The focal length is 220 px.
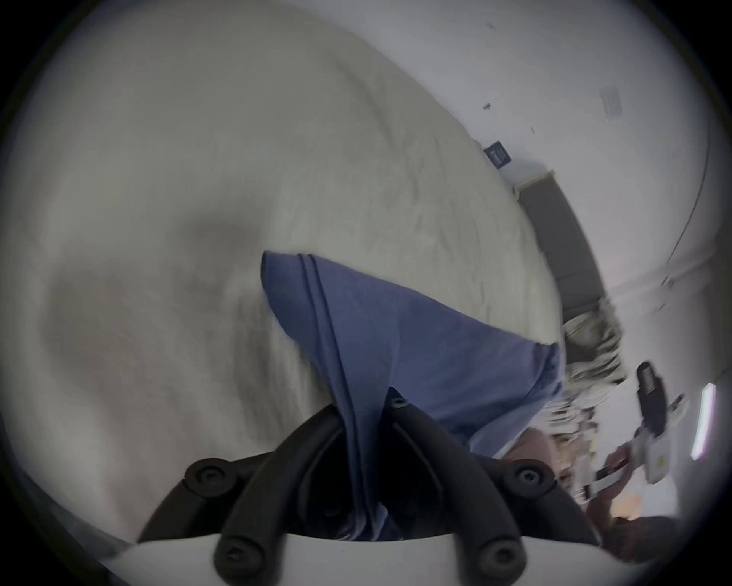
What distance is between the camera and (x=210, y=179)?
3.38 inches

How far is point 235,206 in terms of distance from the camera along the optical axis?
9.5 centimetres

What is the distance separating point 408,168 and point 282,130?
0.155m

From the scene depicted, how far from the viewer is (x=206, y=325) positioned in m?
0.079

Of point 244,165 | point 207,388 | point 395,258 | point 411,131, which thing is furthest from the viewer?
point 411,131

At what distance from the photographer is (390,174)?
0.196 m

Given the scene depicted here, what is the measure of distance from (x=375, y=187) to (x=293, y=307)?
5.03 inches

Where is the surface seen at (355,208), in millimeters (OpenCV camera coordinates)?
(-8, -63, 152)

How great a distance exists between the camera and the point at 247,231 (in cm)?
9.8

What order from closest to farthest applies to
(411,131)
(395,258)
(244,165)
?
(244,165) < (395,258) < (411,131)

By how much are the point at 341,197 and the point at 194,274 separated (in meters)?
0.109

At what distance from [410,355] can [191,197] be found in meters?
0.168

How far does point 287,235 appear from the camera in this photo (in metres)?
0.113

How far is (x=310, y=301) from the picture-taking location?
0.111 m

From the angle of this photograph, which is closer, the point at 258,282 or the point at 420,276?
the point at 258,282

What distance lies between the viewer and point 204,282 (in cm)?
8.2

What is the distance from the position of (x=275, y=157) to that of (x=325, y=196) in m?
0.044

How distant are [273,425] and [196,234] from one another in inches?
3.92

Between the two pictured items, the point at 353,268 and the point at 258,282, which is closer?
the point at 258,282

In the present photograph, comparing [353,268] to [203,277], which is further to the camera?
[353,268]

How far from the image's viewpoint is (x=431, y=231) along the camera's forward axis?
219 mm

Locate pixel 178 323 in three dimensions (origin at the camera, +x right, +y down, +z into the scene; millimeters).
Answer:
(-81, 13, 70)

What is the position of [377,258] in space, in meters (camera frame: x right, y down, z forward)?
(0.008, -0.026, 0.157)
